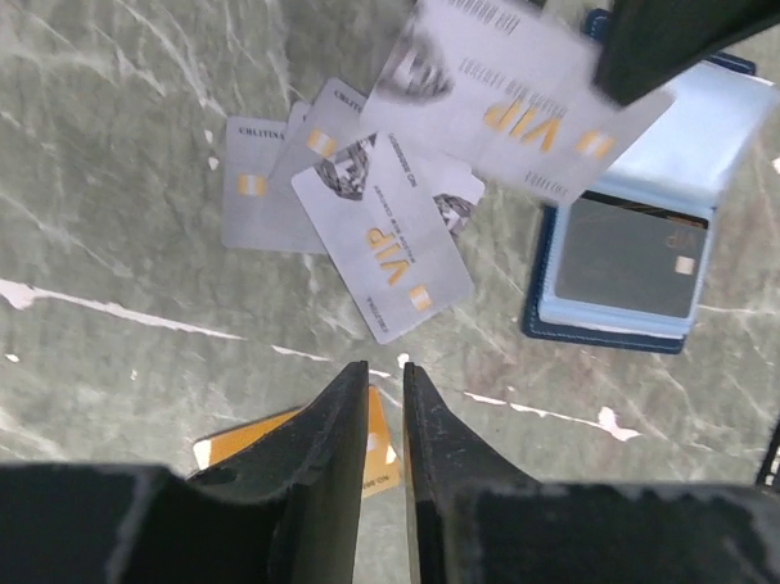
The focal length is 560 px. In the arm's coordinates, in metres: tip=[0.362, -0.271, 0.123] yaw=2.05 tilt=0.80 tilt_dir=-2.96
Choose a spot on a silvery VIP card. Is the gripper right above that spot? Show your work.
Silvery VIP card: at (363, 191)
Where the gripper would land: (326, 319)
Offset right in the image ≈ 0.016 m
Offset up in the image ≈ 0.057 m
Image right, in the arm's axes = (cos(yaw), sin(yaw)) = (cos(2.05), sin(2.05)) = (-0.461, 0.887)
Image up, in the arm's axes = (-sin(yaw), cos(yaw)) = (-0.887, -0.461)
Move = offset right × image right + offset up × image up = 0.016 × (-0.461, 0.887) + 0.057 × (-0.887, -0.461) = (-0.058, -0.012) m
Goal = tip + move = (0.362, -0.271) + (-0.058, -0.012) = (0.304, -0.283) m
Length of the move = √((-0.058)² + (-0.012)²) = 0.059 m
Lined up (within 0.02 m)? 0.059 ≥ 0.02, so no
